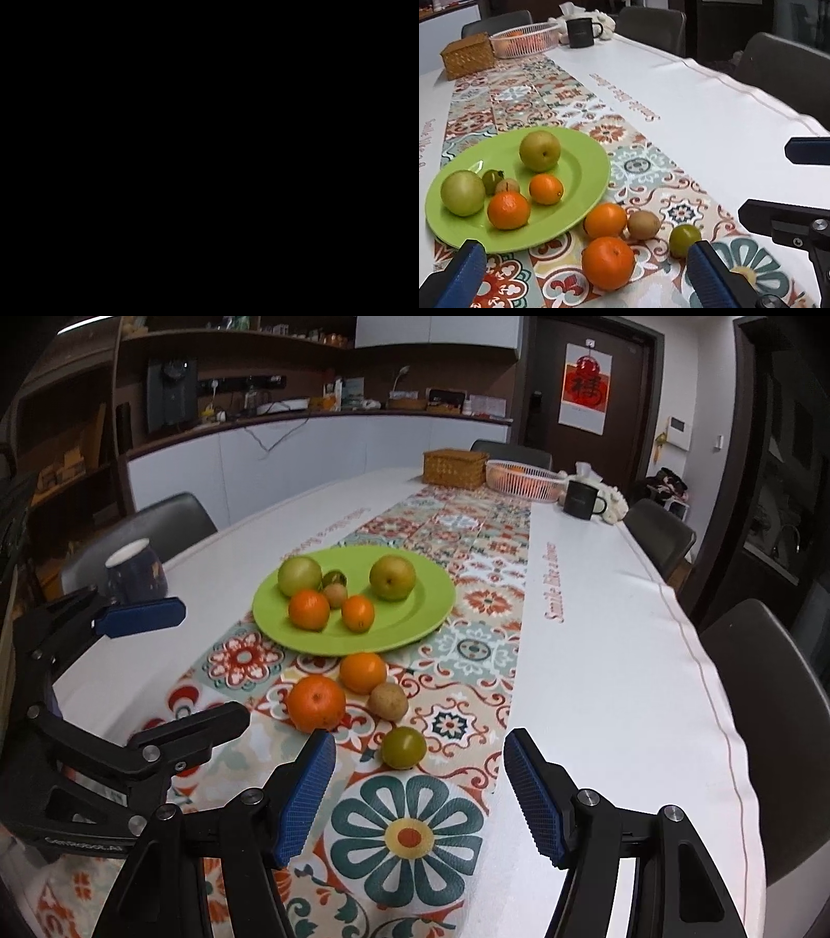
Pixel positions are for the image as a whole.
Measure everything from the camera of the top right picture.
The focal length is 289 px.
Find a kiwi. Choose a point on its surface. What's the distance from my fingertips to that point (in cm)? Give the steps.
Where the fingertips would meet: at (585, 241), depth ≈ 13.1 cm
Kiwi: at (644, 224), depth ≈ 23.8 cm
Ahead = object depth - fingertip depth = 23.8 - 13.1 = 10.7 cm
Right of the fingertips ≈ 4.9 cm
Down from the fingertips ≈ 1.4 cm
Total distance = √(ahead² + right² + down²) = √(10.7² + 4.9² + 1.4²) = 11.9 cm
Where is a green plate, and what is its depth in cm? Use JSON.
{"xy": [584, 175], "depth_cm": 31.7}
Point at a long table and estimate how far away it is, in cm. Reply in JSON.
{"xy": [707, 109], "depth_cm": 44.3}
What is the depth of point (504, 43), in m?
0.873
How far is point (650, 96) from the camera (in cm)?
50.3
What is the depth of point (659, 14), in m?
0.801
